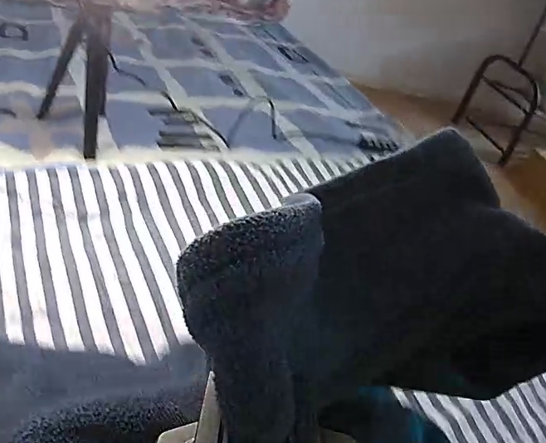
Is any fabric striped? Yes, there is a grey and white striped fabric.
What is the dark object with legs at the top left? It looks like a small tripod.
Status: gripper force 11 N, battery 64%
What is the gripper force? 11 N
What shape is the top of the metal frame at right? It is a rounded arch.
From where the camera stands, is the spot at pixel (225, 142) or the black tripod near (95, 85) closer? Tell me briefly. The black tripod near (95, 85), it seems.
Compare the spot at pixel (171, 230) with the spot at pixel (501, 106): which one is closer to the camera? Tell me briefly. The closer one is the spot at pixel (171, 230).
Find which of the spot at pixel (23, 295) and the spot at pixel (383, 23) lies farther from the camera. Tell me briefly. The spot at pixel (383, 23) sits farther back.
